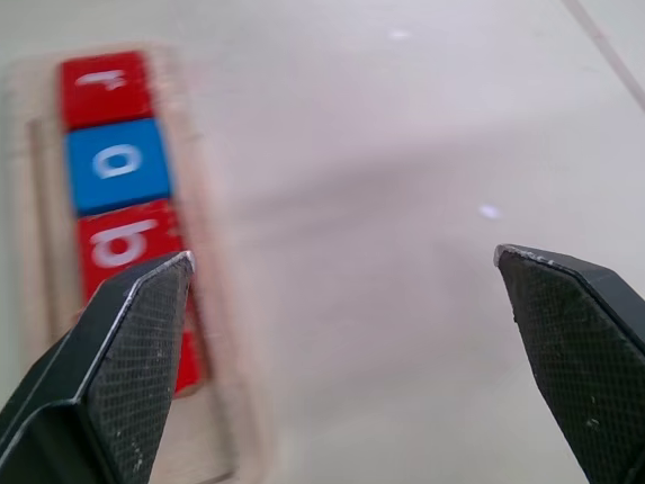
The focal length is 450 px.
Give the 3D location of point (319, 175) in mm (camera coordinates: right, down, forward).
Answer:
(-1, -25, 162)

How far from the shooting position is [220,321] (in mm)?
137

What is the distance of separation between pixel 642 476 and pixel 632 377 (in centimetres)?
1.4

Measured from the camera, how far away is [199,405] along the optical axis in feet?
0.417

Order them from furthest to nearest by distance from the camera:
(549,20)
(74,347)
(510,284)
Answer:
(549,20) > (510,284) > (74,347)

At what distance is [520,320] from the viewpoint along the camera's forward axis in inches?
3.66

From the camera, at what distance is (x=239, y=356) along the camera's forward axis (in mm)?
136

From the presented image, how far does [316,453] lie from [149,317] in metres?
0.077

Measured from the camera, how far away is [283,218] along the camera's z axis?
154 mm

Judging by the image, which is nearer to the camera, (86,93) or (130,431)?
(130,431)

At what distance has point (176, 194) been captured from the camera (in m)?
0.150

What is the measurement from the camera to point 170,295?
8.6 cm

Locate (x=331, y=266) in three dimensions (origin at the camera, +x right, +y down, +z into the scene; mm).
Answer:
(3, 8, 149)

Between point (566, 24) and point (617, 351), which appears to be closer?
point (617, 351)

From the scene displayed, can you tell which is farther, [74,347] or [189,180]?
[189,180]

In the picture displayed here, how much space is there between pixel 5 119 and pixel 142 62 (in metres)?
0.053

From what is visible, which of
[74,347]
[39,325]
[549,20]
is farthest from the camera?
[549,20]

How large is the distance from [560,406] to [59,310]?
0.434ft

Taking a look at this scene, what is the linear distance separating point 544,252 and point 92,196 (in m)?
0.130

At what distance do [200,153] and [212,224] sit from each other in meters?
0.029

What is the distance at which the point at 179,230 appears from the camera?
14.4 cm

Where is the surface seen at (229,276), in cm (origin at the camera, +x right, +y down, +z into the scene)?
(-3.1, 1.1, 14.4)

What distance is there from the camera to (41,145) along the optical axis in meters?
0.151
